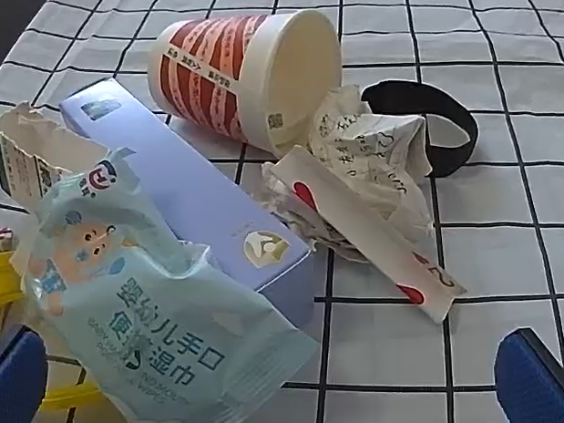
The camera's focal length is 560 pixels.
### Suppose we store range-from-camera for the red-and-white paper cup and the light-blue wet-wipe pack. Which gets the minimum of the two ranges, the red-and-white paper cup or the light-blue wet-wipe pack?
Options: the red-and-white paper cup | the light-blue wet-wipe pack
the light-blue wet-wipe pack

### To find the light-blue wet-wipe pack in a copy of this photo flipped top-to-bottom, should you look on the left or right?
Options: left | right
left

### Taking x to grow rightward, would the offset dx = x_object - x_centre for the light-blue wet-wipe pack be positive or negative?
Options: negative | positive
negative

